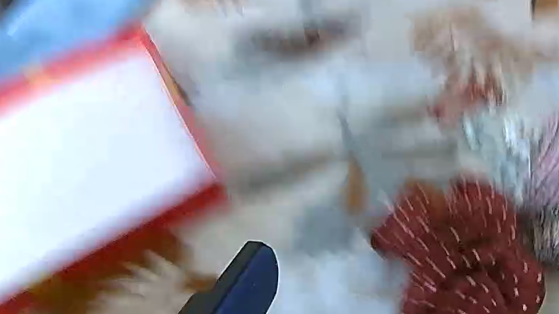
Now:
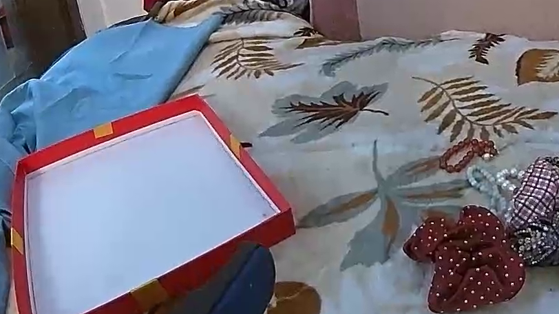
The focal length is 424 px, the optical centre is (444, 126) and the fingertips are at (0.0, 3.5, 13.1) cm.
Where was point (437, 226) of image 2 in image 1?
[417, 211]
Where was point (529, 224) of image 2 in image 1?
[552, 207]
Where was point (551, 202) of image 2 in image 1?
out of view
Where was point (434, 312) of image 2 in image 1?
out of view
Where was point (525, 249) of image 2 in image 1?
[544, 246]
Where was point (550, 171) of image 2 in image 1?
out of view
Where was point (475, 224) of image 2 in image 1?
[472, 208]
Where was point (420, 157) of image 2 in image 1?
[405, 108]
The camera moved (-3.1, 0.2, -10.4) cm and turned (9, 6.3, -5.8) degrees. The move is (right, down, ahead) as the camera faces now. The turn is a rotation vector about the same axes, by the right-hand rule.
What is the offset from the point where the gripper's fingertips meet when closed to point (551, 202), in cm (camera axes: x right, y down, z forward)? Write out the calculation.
In image 1: out of view, so can't triangulate
Depth: about 31.6 cm
Right of the camera: about 8.2 cm
Down from the camera: about 5.9 cm
From the fingertips = (right, down, depth) - fingertips = (8.2, 5.9, 31.6) - (0.0, 3.5, 13.1) = (8.2, 2.4, 18.5) cm
Between the fingers? no
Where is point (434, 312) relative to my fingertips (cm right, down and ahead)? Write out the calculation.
In image 1: out of view, so can't triangulate
Depth: about 25.5 cm
Right of the camera: about -0.7 cm
Down from the camera: about 12.0 cm
From the fingertips = (right, down, depth) - fingertips = (-0.7, 12.0, 25.5) - (0.0, 3.5, 13.1) = (-0.7, 8.5, 12.4) cm
Between the fingers? no
